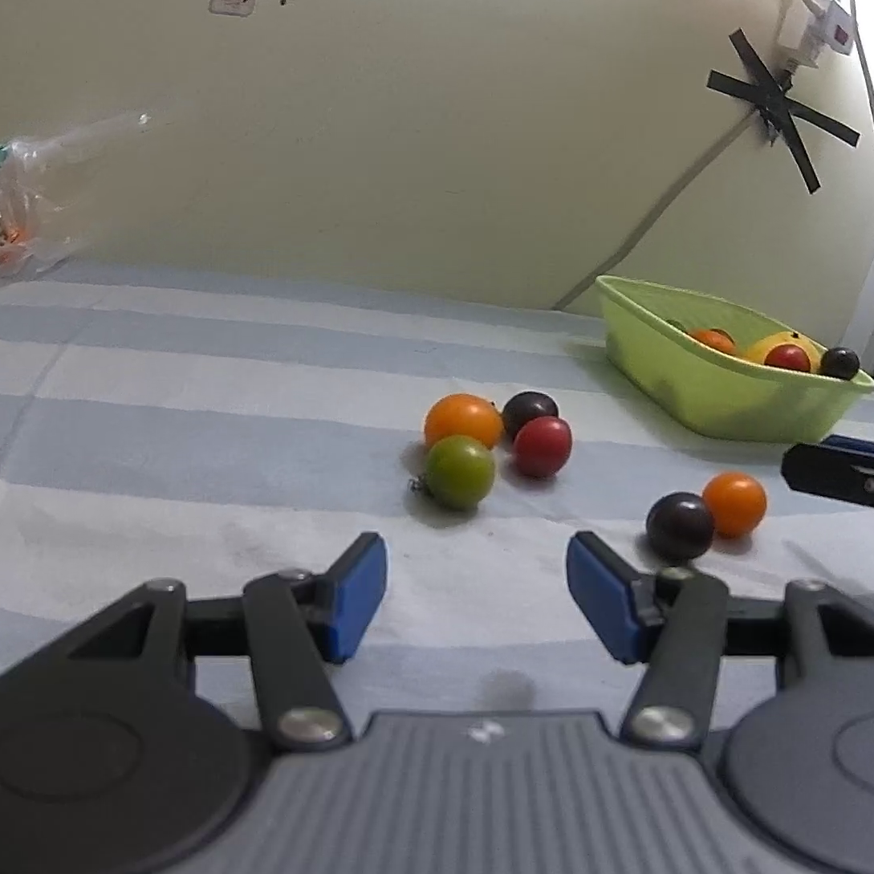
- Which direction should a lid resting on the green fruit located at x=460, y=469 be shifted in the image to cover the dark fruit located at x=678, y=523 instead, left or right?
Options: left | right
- right
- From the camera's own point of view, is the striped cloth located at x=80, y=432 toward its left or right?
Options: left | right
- left
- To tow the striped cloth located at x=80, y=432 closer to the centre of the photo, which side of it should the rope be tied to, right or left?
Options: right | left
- right
